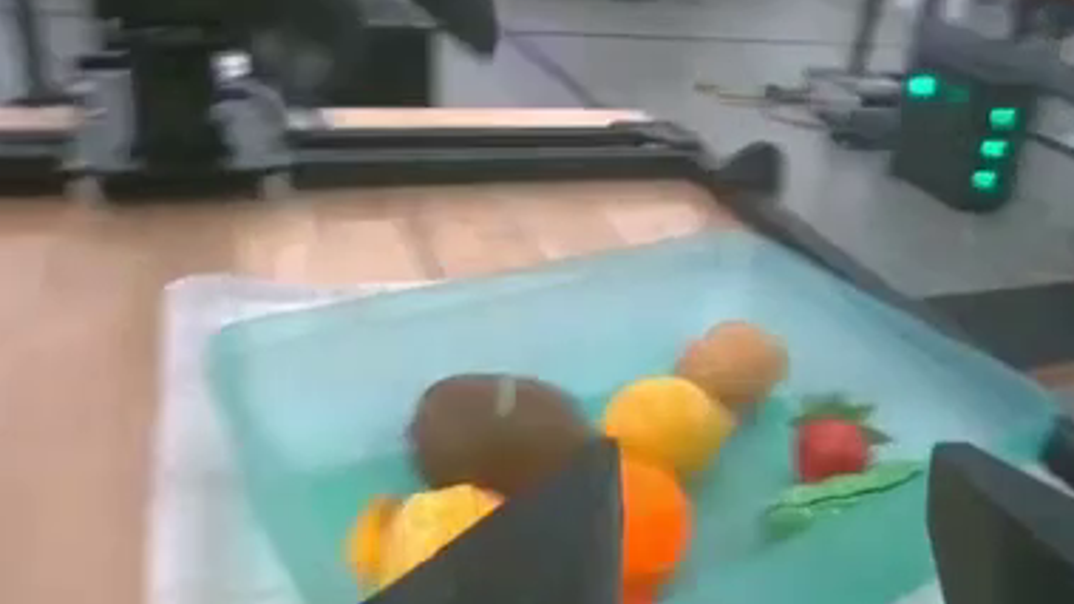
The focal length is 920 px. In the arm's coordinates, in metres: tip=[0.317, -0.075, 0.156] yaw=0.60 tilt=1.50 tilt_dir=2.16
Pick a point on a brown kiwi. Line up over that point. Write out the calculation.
Brown kiwi: pixel (500, 426)
Where the gripper would land: below the picture
Offset right in the picture ≈ -0.060 m
Offset up in the picture ≈ 0.191 m
Picture right, in the arm's axes = (cos(yaw), sin(yaw)) = (cos(0.60), sin(0.60)) = (0.825, 0.565)
Picture up, in the arm's axes = (-sin(yaw), cos(yaw)) = (-0.565, 0.825)
Move = offset right × picture right + offset up × picture up = -0.060 × (0.825, 0.565) + 0.191 × (-0.565, 0.825) = (-0.157, 0.124) m
Target = tip + move = (0.317, -0.075) + (-0.157, 0.124) = (0.160, 0.049) m
Length of the move = √((-0.157)² + 0.124²) = 0.200 m
Already lined up (within 0.02 m)? 0.200 ≥ 0.02, so no
